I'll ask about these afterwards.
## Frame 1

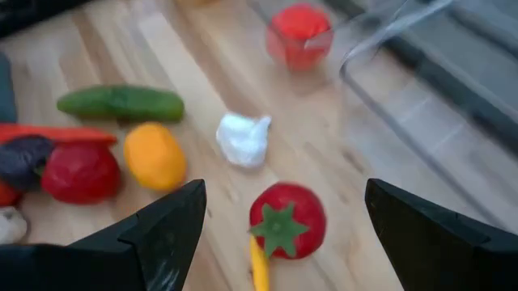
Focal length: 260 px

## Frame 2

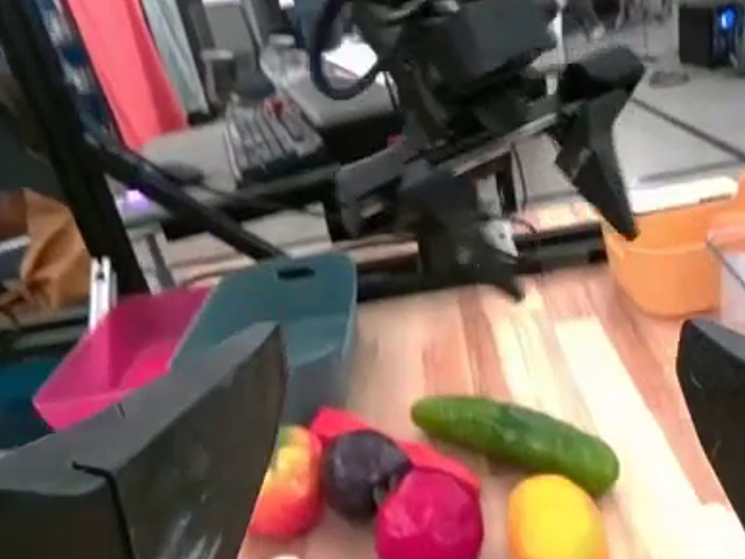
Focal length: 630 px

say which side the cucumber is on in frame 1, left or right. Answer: Left
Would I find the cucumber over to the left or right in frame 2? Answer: Right
